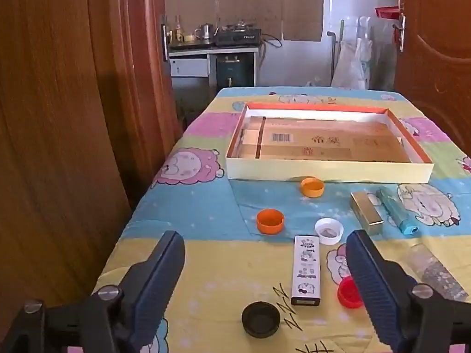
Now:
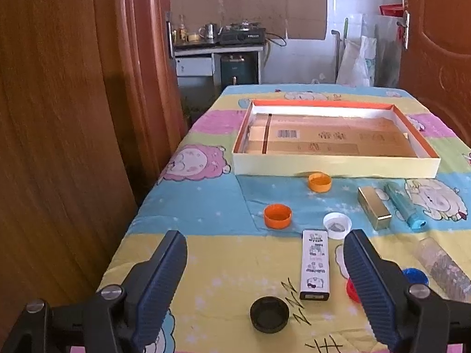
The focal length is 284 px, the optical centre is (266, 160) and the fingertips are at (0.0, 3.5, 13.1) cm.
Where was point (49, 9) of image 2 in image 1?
[44, 12]
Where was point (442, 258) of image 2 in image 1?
[433, 265]
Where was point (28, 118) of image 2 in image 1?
[24, 121]
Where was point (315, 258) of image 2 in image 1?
[306, 264]
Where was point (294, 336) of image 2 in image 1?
[285, 341]
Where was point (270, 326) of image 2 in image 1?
[262, 331]
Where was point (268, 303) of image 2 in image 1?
[259, 308]
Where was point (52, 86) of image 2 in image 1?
[48, 89]
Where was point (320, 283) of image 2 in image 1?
[311, 289]
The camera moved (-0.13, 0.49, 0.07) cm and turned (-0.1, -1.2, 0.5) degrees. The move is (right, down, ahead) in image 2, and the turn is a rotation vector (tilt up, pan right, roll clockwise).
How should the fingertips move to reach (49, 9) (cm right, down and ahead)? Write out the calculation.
Match in image 1: (44, 12)
Lens distortion: too large to triangulate
Depth by eye ≈ 16.5 cm
Right of the camera ≈ -18.9 cm
Down from the camera ≈ -13.1 cm
Offset = (right, down, depth) - fingertips = (-18.9, -13.1, 16.5) - (0.0, 3.5, 13.1) = (-18.9, -16.6, 3.4) cm
Between the fingers? no
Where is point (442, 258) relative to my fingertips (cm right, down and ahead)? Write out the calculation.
Match in image 1: (433, 265)
Lens distortion: too large to triangulate
Depth by eye ≈ 22.0 cm
Right of the camera ≈ 16.6 cm
Down from the camera ≈ 9.4 cm
Offset = (right, down, depth) - fingertips = (16.6, 9.4, 22.0) - (0.0, 3.5, 13.1) = (16.6, 5.9, 8.9) cm
Between the fingers? no
